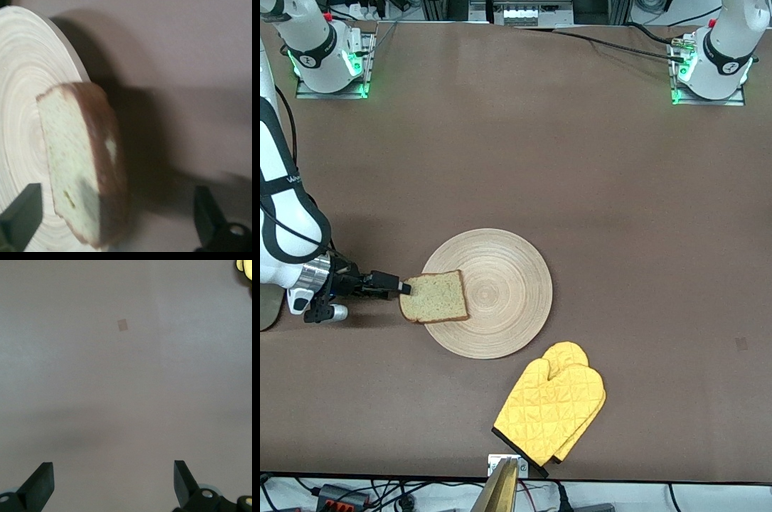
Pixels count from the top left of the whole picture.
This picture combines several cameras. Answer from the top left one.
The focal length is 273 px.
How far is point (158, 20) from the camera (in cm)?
20.2
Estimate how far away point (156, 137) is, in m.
0.212
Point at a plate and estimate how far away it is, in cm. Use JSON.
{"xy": [0, 114], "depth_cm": 36.9}
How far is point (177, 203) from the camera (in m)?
0.202
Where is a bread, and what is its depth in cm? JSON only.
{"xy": [84, 160], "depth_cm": 16.1}
